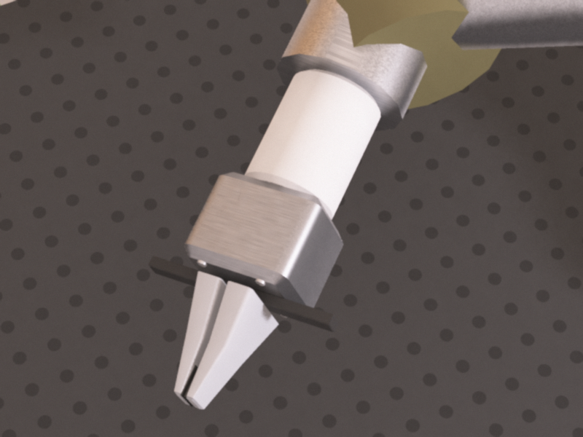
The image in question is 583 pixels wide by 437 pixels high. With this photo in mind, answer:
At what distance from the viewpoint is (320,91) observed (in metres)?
0.82

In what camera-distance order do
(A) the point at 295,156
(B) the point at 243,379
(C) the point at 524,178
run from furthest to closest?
(C) the point at 524,178 > (B) the point at 243,379 > (A) the point at 295,156

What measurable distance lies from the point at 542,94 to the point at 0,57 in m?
0.35

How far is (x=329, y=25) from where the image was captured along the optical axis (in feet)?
2.72

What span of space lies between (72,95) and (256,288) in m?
0.27

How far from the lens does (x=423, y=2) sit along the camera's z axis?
0.81 metres

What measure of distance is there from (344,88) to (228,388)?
0.674ft

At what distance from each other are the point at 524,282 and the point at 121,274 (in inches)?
9.48

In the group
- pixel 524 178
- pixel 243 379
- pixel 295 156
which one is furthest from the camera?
pixel 524 178

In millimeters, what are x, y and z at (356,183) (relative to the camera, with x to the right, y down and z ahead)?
(40, -22, 994)

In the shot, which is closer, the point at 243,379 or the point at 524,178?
the point at 243,379

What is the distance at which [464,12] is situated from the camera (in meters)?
0.82

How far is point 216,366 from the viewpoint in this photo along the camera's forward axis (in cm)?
78.9

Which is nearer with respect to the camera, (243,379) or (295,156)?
(295,156)

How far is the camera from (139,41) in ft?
3.41

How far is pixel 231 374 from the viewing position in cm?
80.4

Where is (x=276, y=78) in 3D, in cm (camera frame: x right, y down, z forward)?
(-1.0, -8.9, 102.8)

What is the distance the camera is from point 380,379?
93.5cm

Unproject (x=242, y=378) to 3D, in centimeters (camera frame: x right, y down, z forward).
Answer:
(-2.8, 9.3, 93.4)

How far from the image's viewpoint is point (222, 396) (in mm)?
929

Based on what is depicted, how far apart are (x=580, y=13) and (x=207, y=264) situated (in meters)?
0.22

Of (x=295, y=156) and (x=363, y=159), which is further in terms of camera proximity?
(x=363, y=159)
